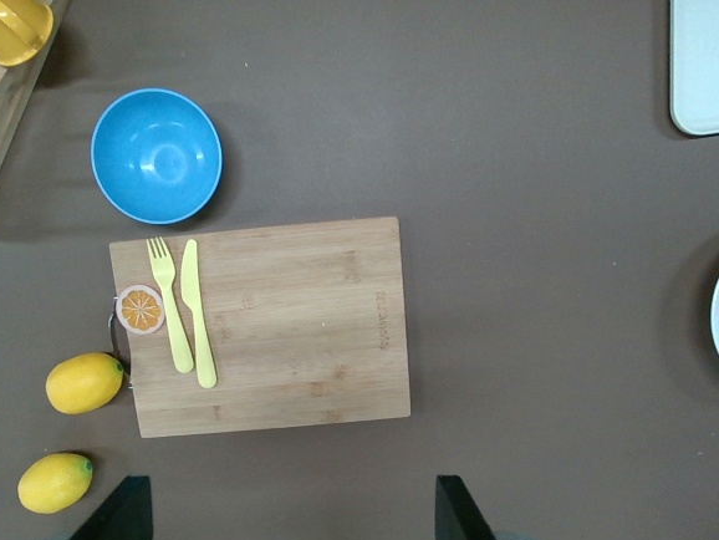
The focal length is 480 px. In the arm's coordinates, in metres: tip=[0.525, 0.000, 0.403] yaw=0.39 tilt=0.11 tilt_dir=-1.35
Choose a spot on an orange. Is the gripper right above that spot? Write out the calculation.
Orange: pixel (139, 305)
Going straight down, the gripper lands at: (322, 290)
Gap right in the image ≈ -0.211 m
Gap up in the image ≈ -0.013 m
Image right, in the arm's axes = (cos(yaw), sin(yaw)) = (cos(0.39), sin(0.39)) = (0.925, 0.380)
Image up, in the arm's axes = (-sin(yaw), cos(yaw)) = (-0.380, 0.925)
Move = gap right × image right + gap up × image up = -0.211 × (0.925, 0.380) + (-0.013) × (-0.380, 0.925) = (-0.190, -0.092) m
Target = tip + move = (0.525, 0.000) + (-0.190, -0.092) = (0.335, -0.092) m
Length of the move = √((-0.190)² + (-0.092)²) = 0.211 m
Lined up (within 0.02 m)? 0.211 ≥ 0.02, so no
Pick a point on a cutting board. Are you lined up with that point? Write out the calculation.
Cutting board: pixel (302, 297)
Going straight down, the gripper lands at: (322, 290)
Gap right in the image ≈ -0.022 m
Gap up in the image ≈ -0.008 m
Image right, in the arm's axes = (cos(yaw), sin(yaw)) = (cos(0.39), sin(0.39)) = (0.925, 0.380)
Image up, in the arm's axes = (-sin(yaw), cos(yaw)) = (-0.380, 0.925)
Move = gap right × image right + gap up × image up = -0.022 × (0.925, 0.380) + (-0.008) × (-0.380, 0.925) = (-0.017, -0.016) m
Target = tip + move = (0.525, 0.000) + (-0.017, -0.016) = (0.508, -0.016) m
Length of the move = √((-0.017)² + (-0.016)²) = 0.023 m
Lined up (within 0.02 m)? 0.023 ≥ 0.02, so no
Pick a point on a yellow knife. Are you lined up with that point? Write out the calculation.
Yellow knife: pixel (189, 270)
Going straight down, the gripper lands at: (322, 290)
Gap right in the image ≈ -0.150 m
Gap up in the image ≈ 0.026 m
Image right, in the arm's axes = (cos(yaw), sin(yaw)) = (cos(0.39), sin(0.39)) = (0.925, 0.380)
Image up, in the arm's axes = (-sin(yaw), cos(yaw)) = (-0.380, 0.925)
Move = gap right × image right + gap up × image up = -0.150 × (0.925, 0.380) + 0.026 × (-0.380, 0.925) = (-0.149, -0.033) m
Target = tip + move = (0.525, 0.000) + (-0.149, -0.033) = (0.376, -0.033) m
Length of the move = √((-0.149)² + (-0.033)²) = 0.153 m
Lined up (within 0.02 m)? 0.153 ≥ 0.02, so no
